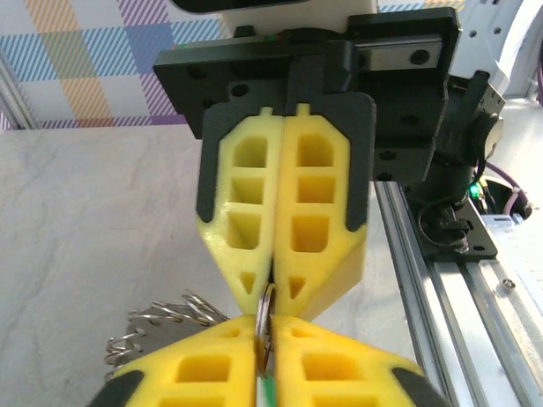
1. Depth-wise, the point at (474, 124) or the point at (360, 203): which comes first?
the point at (360, 203)
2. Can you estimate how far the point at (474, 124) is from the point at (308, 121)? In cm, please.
28 cm
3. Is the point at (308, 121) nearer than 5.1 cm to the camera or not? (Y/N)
N
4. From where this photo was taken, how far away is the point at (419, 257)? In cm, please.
35 cm
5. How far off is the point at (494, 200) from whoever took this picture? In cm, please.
42 cm
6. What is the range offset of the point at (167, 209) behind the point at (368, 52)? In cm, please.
33 cm
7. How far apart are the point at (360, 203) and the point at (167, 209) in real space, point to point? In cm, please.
39 cm
